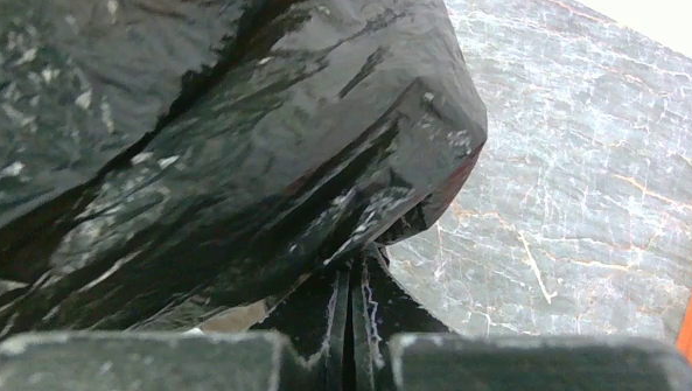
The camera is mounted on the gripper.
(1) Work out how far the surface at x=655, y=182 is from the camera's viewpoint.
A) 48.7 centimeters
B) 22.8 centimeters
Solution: A
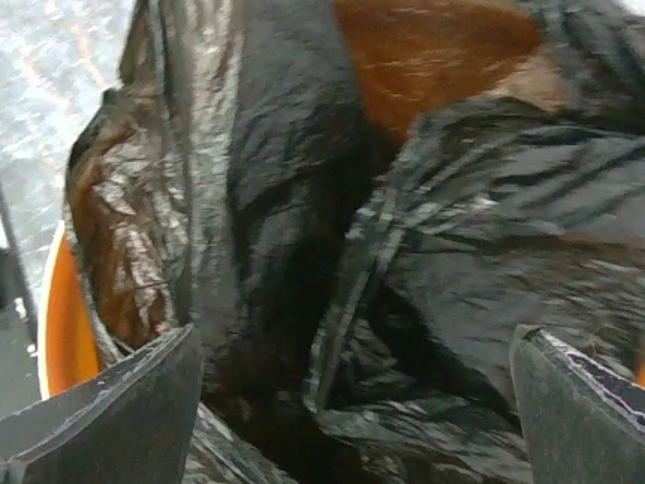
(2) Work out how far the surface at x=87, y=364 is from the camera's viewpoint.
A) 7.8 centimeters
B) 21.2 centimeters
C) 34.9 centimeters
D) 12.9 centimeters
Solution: B
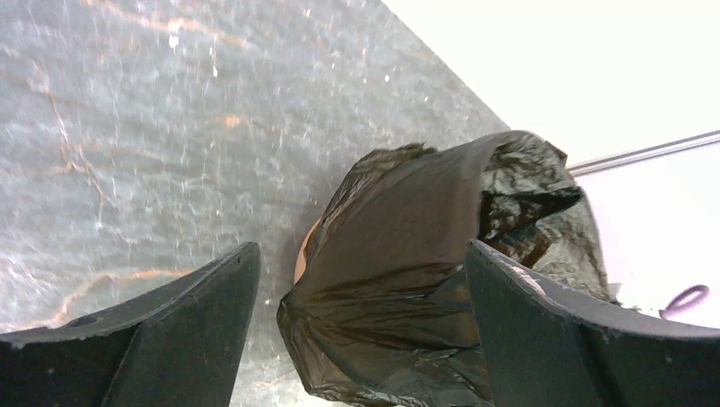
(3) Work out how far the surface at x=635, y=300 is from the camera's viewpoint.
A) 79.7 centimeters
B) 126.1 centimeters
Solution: A
